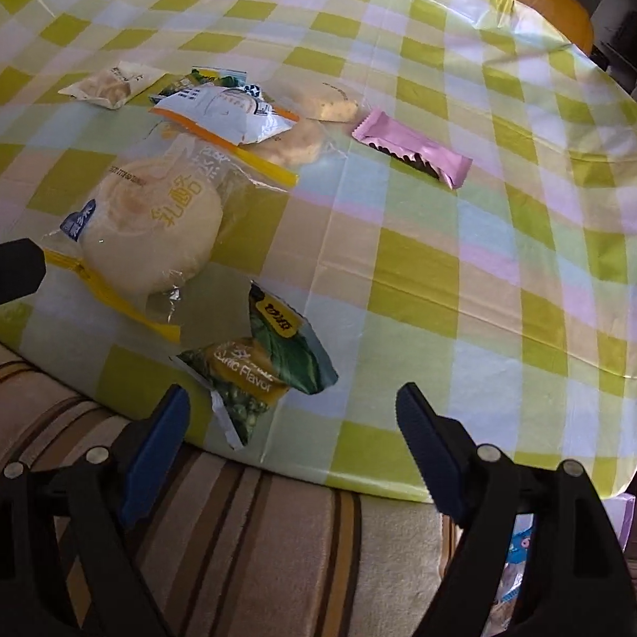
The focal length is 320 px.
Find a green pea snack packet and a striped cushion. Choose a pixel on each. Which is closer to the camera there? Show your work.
Green pea snack packet: pixel (246, 373), depth: about 11.7 cm
Striped cushion: pixel (243, 554), depth: about 8.9 cm
Depths: 8.9 < 11.7
Answer: striped cushion
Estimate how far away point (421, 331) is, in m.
0.162
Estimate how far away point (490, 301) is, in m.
0.177
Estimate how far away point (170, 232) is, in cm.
12.0
